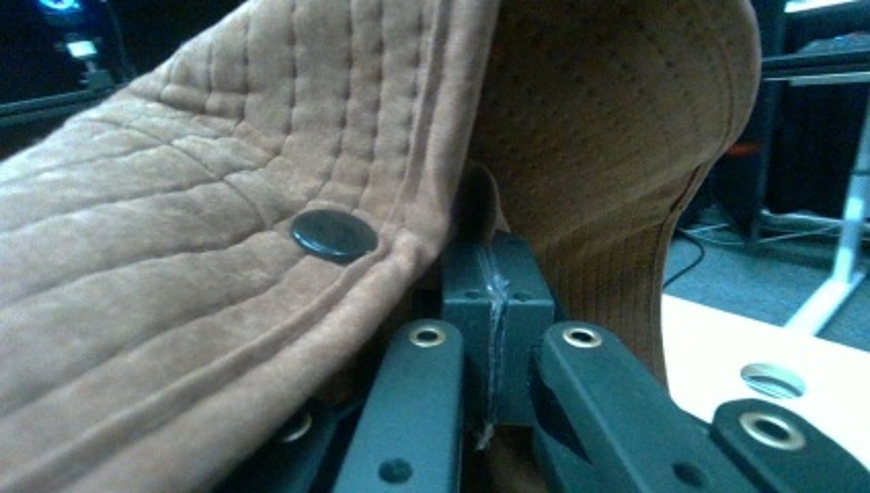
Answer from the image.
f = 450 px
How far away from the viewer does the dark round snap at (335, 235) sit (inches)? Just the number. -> 3.2
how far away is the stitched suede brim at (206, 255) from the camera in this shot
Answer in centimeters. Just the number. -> 7.0
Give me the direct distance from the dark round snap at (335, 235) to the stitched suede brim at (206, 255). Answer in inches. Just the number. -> 0.9
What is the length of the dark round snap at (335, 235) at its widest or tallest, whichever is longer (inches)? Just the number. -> 0.6
